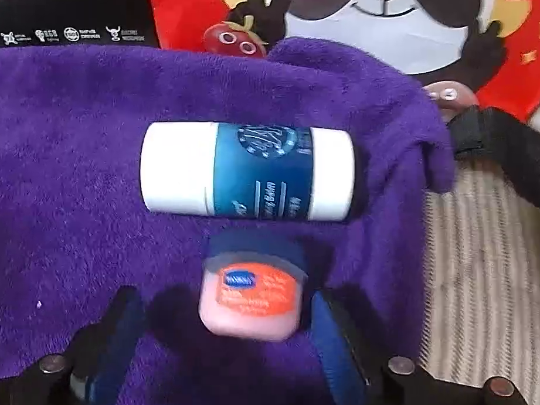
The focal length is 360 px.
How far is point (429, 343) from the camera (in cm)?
12.1
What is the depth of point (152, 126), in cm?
13.2
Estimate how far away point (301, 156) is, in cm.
12.2
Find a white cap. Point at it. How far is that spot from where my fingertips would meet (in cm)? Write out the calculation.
Where the fingertips would meet: pixel (230, 300), depth: about 12.9 cm
White cap: pixel (176, 170), depth: about 12.5 cm
Forward = object depth - fingertip depth = 12.5 - 12.9 = -0.4 cm
Right of the fingertips: about -1.9 cm
Down from the fingertips: about -4.7 cm
Straight-line distance = sqrt(forward^2 + right^2 + down^2) = sqrt((-0.4)^2 + (-1.9)^2 + (-4.7)^2) = 5.1 cm
